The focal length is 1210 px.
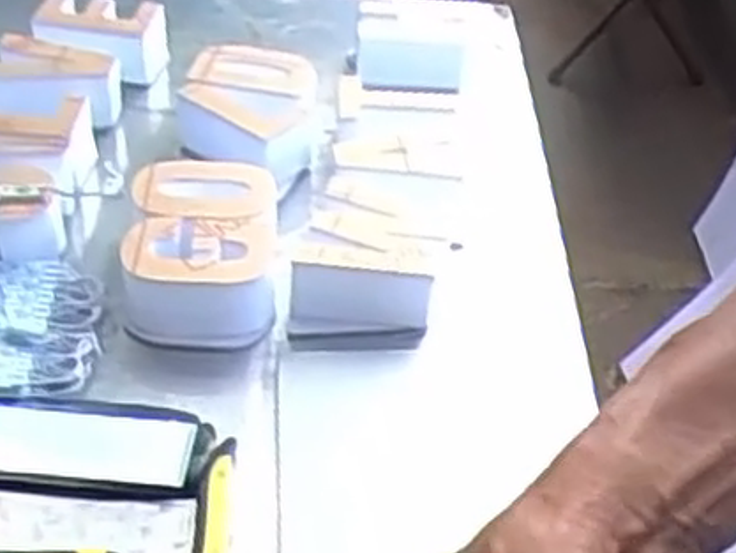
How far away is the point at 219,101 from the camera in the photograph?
0.816 m

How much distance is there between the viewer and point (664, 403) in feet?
1.138

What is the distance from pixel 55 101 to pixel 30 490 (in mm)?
306

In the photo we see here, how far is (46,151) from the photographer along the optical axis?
0.757 metres

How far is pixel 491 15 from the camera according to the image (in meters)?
0.996

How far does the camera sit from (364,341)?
0.711 meters

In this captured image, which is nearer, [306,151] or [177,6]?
[306,151]

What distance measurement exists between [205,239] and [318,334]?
0.085m

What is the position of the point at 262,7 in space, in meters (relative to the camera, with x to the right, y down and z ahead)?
(-0.087, -0.220, 0.998)

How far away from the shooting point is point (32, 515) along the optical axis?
60.8cm

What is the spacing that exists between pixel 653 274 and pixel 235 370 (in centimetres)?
147.7

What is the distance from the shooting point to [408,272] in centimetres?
69.5

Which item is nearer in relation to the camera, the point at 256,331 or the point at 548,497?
the point at 548,497

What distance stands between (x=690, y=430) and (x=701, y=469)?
1.2 centimetres

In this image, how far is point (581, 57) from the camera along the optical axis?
2.369 m

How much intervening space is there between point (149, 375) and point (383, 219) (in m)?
0.164

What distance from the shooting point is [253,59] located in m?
0.852

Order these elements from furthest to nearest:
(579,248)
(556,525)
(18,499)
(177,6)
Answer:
(579,248) > (177,6) > (18,499) > (556,525)

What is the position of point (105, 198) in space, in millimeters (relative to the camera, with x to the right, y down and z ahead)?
(-166, -49, 780)

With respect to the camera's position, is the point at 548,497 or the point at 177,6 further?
the point at 177,6

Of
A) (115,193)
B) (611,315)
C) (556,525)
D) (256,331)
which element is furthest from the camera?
(611,315)

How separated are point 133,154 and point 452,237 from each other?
26.3 cm

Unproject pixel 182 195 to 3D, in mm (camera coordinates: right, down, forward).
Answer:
(-110, -49, 731)
